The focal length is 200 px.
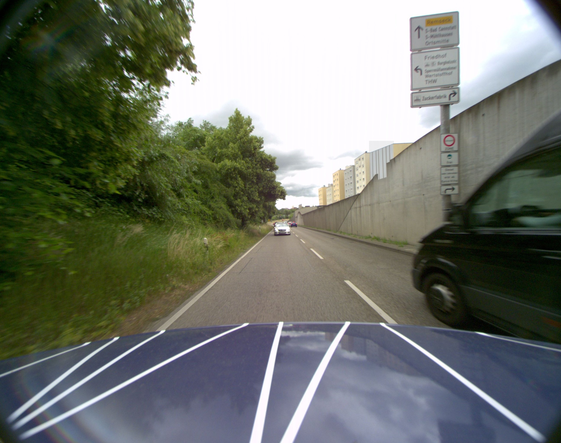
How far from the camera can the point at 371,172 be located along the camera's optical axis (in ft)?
244

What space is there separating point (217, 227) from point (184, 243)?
6.75m

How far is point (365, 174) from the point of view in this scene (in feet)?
247

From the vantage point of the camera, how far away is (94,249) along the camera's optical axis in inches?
170

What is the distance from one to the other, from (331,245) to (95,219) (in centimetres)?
1166

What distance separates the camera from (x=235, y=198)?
18.7 metres

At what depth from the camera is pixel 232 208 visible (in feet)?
59.6

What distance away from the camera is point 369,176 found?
7451 cm

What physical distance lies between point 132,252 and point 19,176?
9.87 ft

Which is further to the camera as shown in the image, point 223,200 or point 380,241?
point 223,200

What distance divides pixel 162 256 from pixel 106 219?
228cm

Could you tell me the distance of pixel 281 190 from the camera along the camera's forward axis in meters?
20.8

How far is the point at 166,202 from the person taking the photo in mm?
8056

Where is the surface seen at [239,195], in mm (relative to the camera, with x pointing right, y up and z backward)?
(-4078, 2765, -18932)

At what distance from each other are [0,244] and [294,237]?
61.2 feet

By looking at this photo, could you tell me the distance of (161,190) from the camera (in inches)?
312

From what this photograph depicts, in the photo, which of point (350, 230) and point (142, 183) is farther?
point (350, 230)

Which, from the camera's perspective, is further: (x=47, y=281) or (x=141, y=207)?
(x=141, y=207)

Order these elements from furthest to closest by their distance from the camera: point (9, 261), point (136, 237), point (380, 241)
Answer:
1. point (380, 241)
2. point (136, 237)
3. point (9, 261)

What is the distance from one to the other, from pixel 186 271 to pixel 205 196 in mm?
11093

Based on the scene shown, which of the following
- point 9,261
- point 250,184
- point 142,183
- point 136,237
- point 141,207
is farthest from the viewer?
point 250,184

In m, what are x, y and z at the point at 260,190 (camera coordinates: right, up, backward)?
(-2.13, 3.36, -20.14)

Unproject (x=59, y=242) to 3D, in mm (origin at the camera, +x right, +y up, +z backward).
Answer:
(-4781, -412, -4244)
